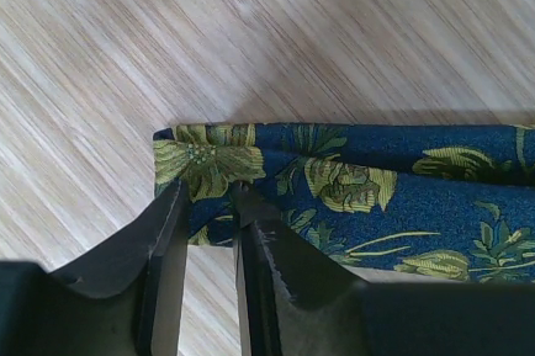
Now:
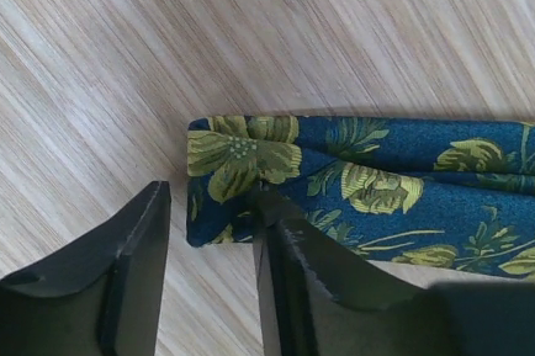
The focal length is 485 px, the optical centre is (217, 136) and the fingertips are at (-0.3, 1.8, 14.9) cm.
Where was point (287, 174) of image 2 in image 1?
[253, 175]
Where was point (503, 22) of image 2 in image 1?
[497, 14]
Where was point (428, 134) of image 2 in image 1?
[393, 142]
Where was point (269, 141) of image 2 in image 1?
[228, 146]
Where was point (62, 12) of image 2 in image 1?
[57, 54]
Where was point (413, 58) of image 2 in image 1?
[389, 64]
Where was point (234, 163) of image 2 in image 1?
[196, 168]
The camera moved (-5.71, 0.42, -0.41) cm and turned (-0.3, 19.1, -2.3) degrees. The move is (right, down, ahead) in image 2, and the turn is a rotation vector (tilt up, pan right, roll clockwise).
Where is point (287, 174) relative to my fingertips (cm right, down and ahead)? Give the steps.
Match in image 1: (253, 175)
Lens distortion: small
Without the rotation = (253, 175) rotated by (0.3, -19.1, 2.3) degrees = (87, 172)
Disparity in x = 87 - 287 = -200 px
Pixels from centre = 87 - 217 = -130 px
Depth = (focal length * move right - pixels from centre * move ahead) / disparity = (485 * (-5.71) - (-130) * (-0.41)) / (-200) = (-2769.35 - 53.3) / (-200) = -2822.65 / (-200) = 14.1 cm
Right of the camera = (x - centre x) * depth / focal length = (287 - 217) * 14.1 / 485 = 2.0 cm
Down from the camera = (y - centre y) * depth / focal length = (174 - 136) * 14.1 / 485 = 1.1 cm
Offset = (right, down, depth) - fingertips = (2.0, 1.1, 14.1) - (-0.3, 1.8, 14.9) = (2.3, -0.7, -0.8) cm
Between the fingers? maybe
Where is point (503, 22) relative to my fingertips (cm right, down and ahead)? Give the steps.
Match in image 1: (497, 14)
Lens distortion: small
Without the rotation = (497, 14) rotated by (0.3, -19.1, 2.3) degrees = (315, 33)
Disparity in x = 315 - 503 = -188 px
Pixels from centre = 315 - 217 = 98 px
Depth = (focal length * move right - pixels from centre * move ahead) / disparity = (485 * (-5.71) - 98 * (-0.41)) / (-188) = (-2769.35 - (-40.18)) / (-188) = -2729.17 / (-188) = 14.5 cm
Right of the camera = (x - centre x) * depth / focal length = (503 - 217) * 14.5 / 485 = 8.6 cm
Down from the camera = (y - centre y) * depth / focal length = (22 - 136) * 14.5 / 485 = -3.4 cm
Offset = (right, down, depth) - fingertips = (8.6, -3.4, 14.5) - (-0.3, 1.8, 14.9) = (8.9, -5.2, -0.4) cm
Between the fingers? no
